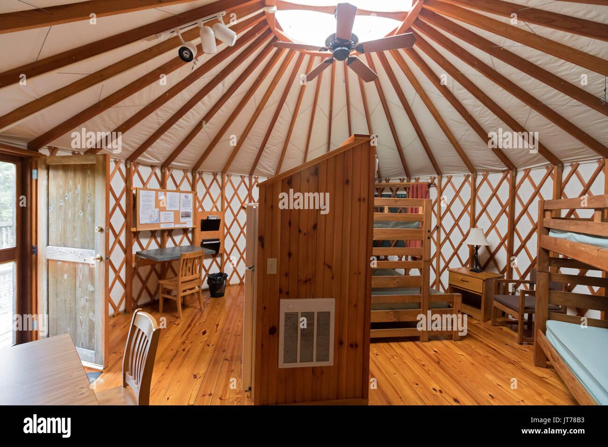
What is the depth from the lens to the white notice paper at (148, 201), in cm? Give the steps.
Edges: (147, 190), (147, 209)
Real size parallel to the image plane ≈ 27.2 cm
Size in the image = 209 − 190 = 19 px
Focal length ≈ 260 px
Depth = focal length × real size ÷ size in the image = 260 × 27.2 ÷ 19 = 372.2 cm
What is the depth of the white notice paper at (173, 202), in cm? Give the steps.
Edges: (172, 191), (172, 210)
Real size parallel to the image plane ≈ 29.4 cm
Size in the image = 210 − 191 = 19 px
Depth = focal length × real size ÷ size in the image = 260 × 29.4 ÷ 19 = 402.3 cm
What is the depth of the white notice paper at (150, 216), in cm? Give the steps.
Edges: (139, 216), (159, 216)
Real size parallel to the image plane ≈ 28.2 cm
Size in the image = 159 − 139 = 20 px
Depth = focal length × real size ÷ size in the image = 260 × 28.2 ÷ 20 = 366.6 cm
